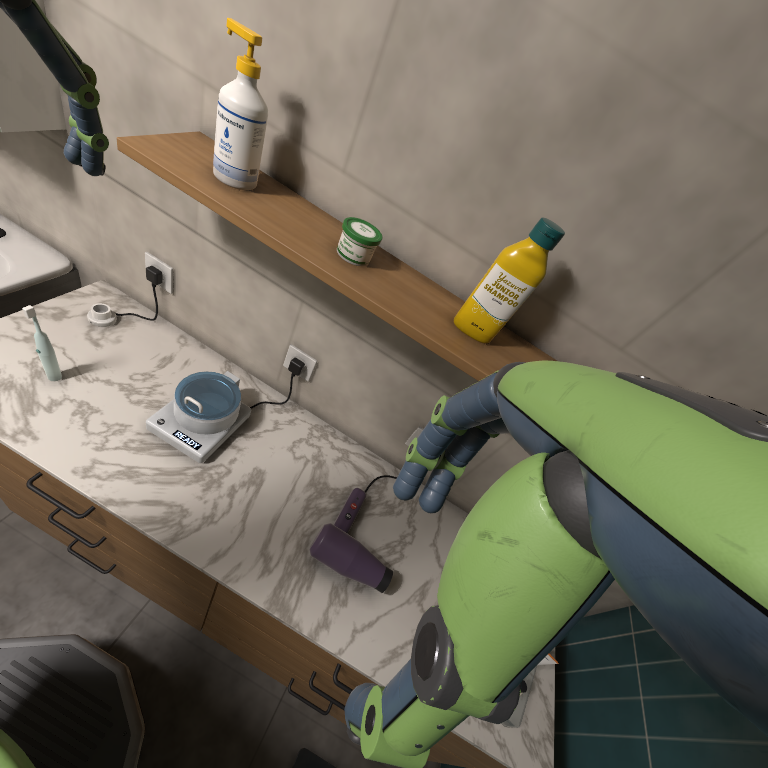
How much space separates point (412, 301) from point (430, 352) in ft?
0.668

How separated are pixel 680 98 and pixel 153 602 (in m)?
1.898

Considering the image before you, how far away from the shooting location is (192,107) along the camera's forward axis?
26.97 inches

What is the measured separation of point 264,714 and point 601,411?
171.4 cm

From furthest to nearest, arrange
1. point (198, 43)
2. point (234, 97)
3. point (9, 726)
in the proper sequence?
point (9, 726)
point (198, 43)
point (234, 97)

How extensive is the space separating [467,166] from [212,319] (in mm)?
769

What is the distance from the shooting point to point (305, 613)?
754 mm

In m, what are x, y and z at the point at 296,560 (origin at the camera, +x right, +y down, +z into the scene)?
(-0.197, 0.397, 0.811)

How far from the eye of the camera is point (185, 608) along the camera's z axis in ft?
3.613

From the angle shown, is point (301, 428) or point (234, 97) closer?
point (234, 97)

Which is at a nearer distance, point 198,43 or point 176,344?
point 198,43

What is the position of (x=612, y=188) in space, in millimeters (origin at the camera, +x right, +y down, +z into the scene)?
(333, -285, 526)

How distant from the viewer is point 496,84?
50.7 centimetres

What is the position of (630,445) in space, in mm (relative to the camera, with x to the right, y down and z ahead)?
(43, 11, 62)

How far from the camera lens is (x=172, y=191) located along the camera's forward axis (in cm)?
81.2

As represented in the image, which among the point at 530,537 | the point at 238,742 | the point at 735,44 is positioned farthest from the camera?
the point at 238,742

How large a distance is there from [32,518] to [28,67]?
4.104 feet

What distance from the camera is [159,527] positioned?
0.745 metres

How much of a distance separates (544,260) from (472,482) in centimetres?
66.0

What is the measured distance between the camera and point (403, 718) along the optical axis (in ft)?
0.320

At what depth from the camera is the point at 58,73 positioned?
23.6 centimetres

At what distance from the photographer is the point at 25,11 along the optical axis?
20.5 cm

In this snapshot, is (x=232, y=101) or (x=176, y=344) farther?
(x=176, y=344)
